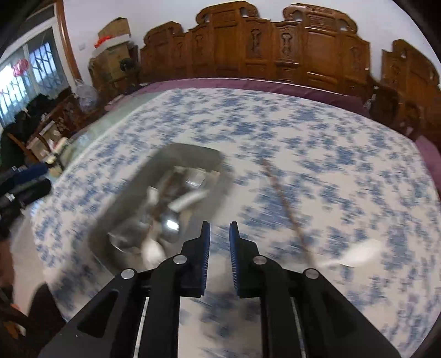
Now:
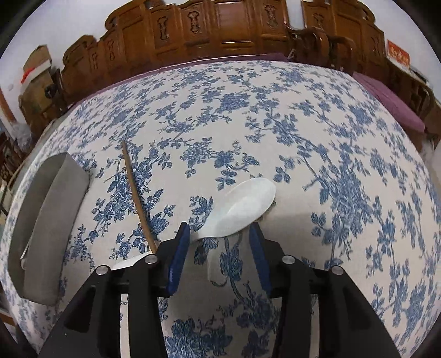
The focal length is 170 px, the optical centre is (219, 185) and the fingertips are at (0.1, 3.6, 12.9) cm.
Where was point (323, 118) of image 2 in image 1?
[396, 188]
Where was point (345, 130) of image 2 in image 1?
[406, 201]
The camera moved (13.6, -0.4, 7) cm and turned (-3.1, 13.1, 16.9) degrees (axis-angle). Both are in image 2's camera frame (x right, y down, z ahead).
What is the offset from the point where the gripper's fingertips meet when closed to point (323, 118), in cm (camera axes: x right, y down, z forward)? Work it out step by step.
Same point in image 1: (396, 188)
Lens distortion: too large to triangulate
Estimated depth ≈ 20.0 cm
Right of the camera ≈ 15.3 cm
Down from the camera ≈ -9.9 cm
From the fingertips = (right, down, depth) − fingertips = (15.3, -9.9, 20.0) − (0.1, 3.6, 12.9) = (15.2, -13.5, 7.1) cm
Between the fingers? no
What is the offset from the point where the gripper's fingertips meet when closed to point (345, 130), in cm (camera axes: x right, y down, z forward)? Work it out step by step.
Same point in image 1: (406, 201)
Lens distortion: too large to triangulate
Estimated depth ≈ 18.1 cm
Right of the camera ≈ 17.7 cm
Down from the camera ≈ -7.8 cm
From the fingertips = (right, down, depth) − fingertips = (17.7, -7.8, 18.1) − (0.1, 3.6, 12.9) = (17.6, -11.4, 5.2) cm
Between the fingers? no
